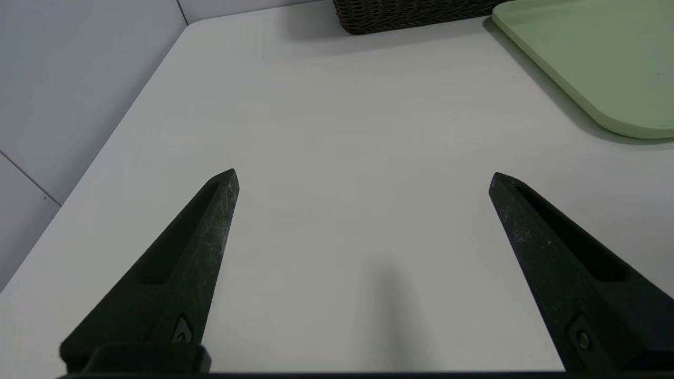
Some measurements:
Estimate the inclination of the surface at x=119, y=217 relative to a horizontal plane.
0°

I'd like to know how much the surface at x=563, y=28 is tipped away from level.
1°

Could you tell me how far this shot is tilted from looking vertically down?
45°

